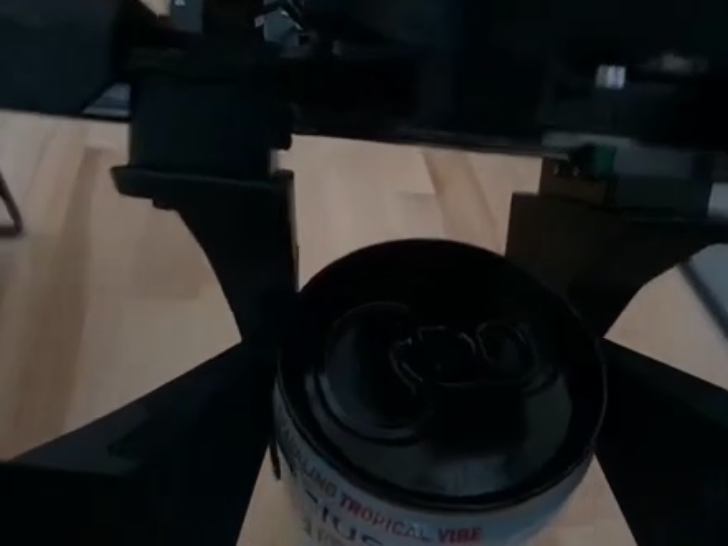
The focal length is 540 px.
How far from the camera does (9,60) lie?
0.076 metres

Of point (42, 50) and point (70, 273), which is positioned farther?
point (70, 273)

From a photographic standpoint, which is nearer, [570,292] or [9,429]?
[570,292]

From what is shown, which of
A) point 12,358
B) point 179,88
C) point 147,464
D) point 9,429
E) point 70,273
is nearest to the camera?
point 147,464

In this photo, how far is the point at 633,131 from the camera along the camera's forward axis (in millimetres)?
101

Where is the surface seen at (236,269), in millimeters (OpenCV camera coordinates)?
(-24, -1, 101)

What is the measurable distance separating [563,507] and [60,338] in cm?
31.0

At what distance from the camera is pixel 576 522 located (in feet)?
0.943

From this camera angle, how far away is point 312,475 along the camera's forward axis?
7.9 centimetres

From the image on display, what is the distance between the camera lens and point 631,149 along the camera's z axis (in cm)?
10.1

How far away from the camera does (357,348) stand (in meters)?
0.089

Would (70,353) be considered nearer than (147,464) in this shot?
No

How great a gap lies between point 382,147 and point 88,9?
0.412 meters

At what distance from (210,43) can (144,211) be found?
329 mm

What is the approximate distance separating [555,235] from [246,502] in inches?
3.27

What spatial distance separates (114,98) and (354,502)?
7.1 centimetres

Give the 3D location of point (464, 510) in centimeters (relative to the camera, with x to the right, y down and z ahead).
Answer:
(1.3, 3.2, 7.1)

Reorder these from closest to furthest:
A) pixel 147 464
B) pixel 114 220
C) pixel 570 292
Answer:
pixel 147 464
pixel 570 292
pixel 114 220

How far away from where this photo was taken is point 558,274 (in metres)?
0.116

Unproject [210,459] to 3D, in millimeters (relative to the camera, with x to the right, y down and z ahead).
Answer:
(-21, 25, 74)

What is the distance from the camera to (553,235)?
119 mm

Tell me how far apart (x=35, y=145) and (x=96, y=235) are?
0.109 meters

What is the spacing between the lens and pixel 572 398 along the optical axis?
8.5 centimetres
